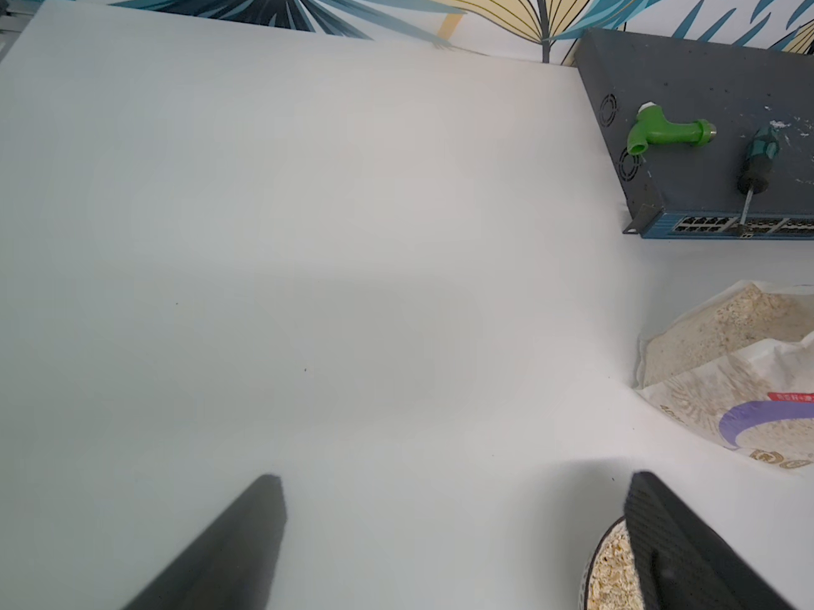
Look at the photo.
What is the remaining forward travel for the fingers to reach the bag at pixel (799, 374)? ~12.3 centimeters.
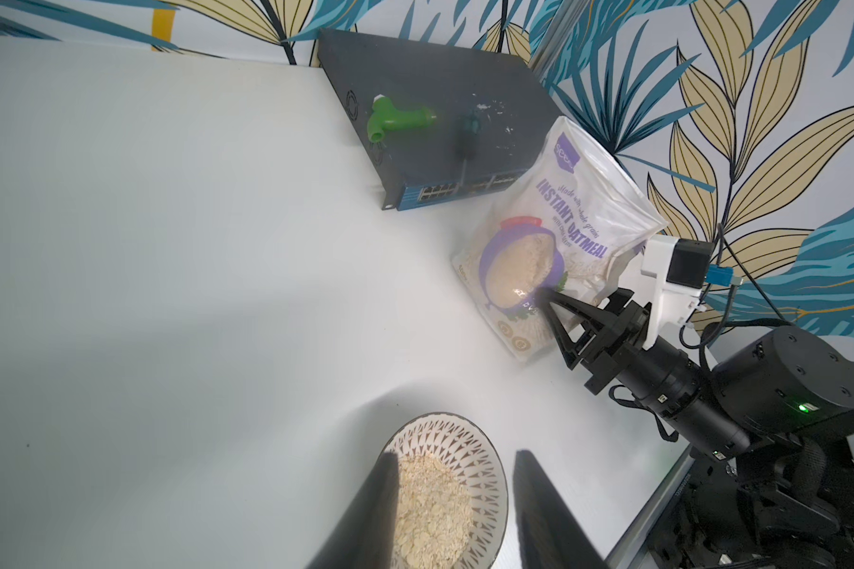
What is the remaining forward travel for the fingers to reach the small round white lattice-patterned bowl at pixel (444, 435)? ~13.4 centimeters.
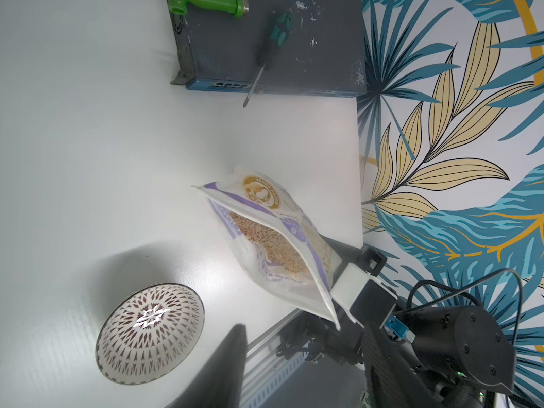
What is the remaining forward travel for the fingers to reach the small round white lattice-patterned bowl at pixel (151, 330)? ~14.6 centimeters.
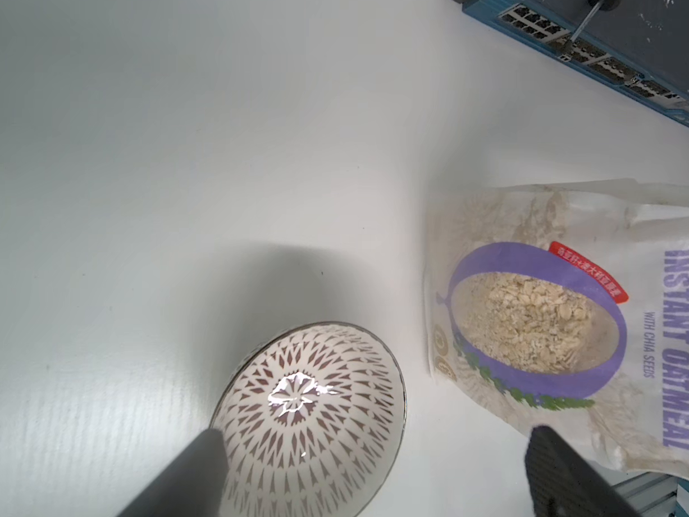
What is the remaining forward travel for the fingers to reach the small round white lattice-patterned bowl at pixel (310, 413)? ~10.8 centimeters.
